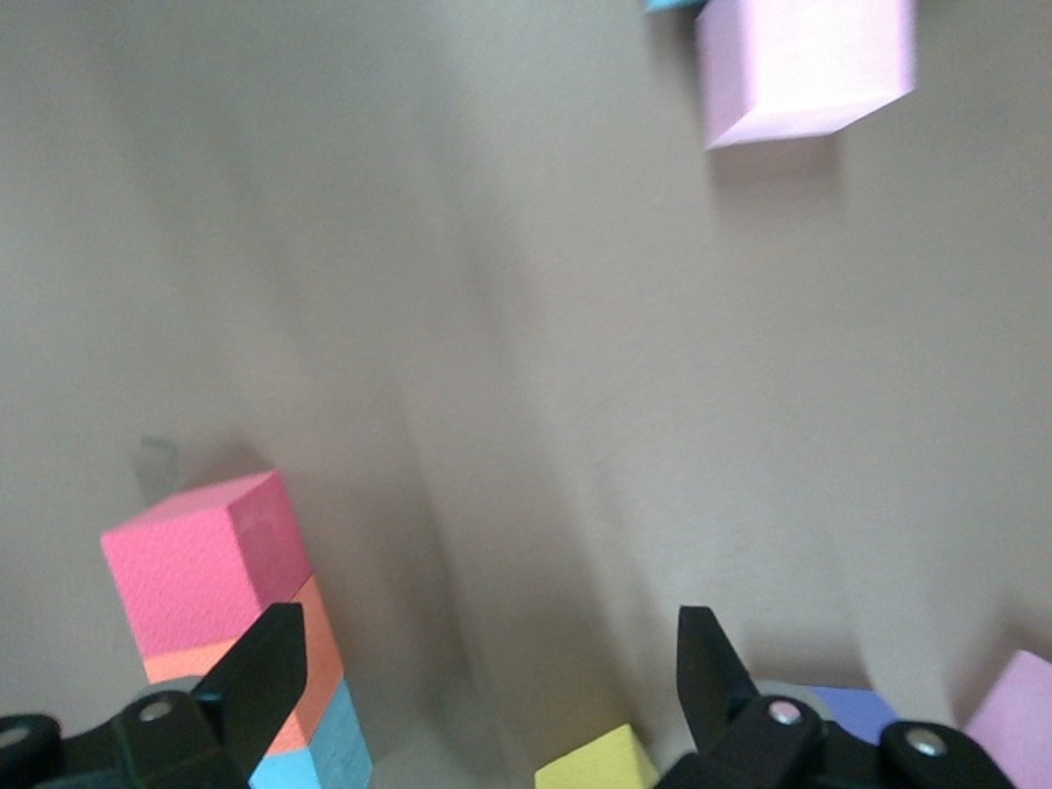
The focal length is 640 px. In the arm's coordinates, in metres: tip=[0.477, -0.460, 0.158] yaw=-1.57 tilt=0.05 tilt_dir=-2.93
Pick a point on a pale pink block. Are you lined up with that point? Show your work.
Pale pink block: pixel (1010, 724)
Going straight down, the gripper lands at: (507, 475)
Error right in the picture ≈ 0.266 m
Error up in the picture ≈ -0.141 m
Picture right, in the arm's axes = (cos(yaw), sin(yaw)) = (cos(-1.57), sin(-1.57)) = (0.001, -1.000)
Picture up, in the arm's axes = (-sin(yaw), cos(yaw)) = (1.000, 0.001)
Move = error right × picture right + error up × picture up = 0.266 × (0.001, -1.000) + (-0.141) × (1.000, 0.001) = (-0.141, -0.266) m
Goal = tip + move = (0.477, -0.460) + (-0.141, -0.266) = (0.336, -0.726) m
Length of the move = √((-0.141)² + (-0.266)²) = 0.301 m
Lined up (within 0.02 m)? 0.301 ≥ 0.02, so no
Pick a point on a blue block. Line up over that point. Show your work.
Blue block: pixel (334, 763)
Going straight down, the gripper lands at: (507, 475)
Error right in the picture ≈ -0.089 m
Error up in the picture ≈ -0.136 m
Picture right, in the arm's axes = (cos(yaw), sin(yaw)) = (cos(-1.57), sin(-1.57)) = (0.001, -1.000)
Picture up, in the arm's axes = (-sin(yaw), cos(yaw)) = (1.000, 0.001)
Move = error right × picture right + error up × picture up = -0.089 × (0.001, -1.000) + (-0.136) × (1.000, 0.001) = (-0.136, 0.089) m
Goal = tip + move = (0.477, -0.460) + (-0.136, 0.089) = (0.341, -0.371) m
Length of the move = √((-0.136)² + 0.089²) = 0.163 m
Already lined up (within 0.02 m)? 0.163 ≥ 0.02, so no
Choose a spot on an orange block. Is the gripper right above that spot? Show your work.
Orange block: pixel (194, 661)
Going straight down, the gripper lands at: (507, 475)
Error right in the picture ≈ -0.141 m
Error up in the picture ≈ -0.068 m
Picture right, in the arm's axes = (cos(yaw), sin(yaw)) = (cos(-1.57), sin(-1.57)) = (0.001, -1.000)
Picture up, in the arm's axes = (-sin(yaw), cos(yaw)) = (1.000, 0.001)
Move = error right × picture right + error up × picture up = -0.141 × (0.001, -1.000) + (-0.068) × (1.000, 0.001) = (-0.068, 0.141) m
Goal = tip + move = (0.477, -0.460) + (-0.068, 0.141) = (0.409, -0.319) m
Length of the move = √((-0.068)² + 0.141²) = 0.157 m
Lined up (within 0.02 m)? 0.157 ≥ 0.02, so no
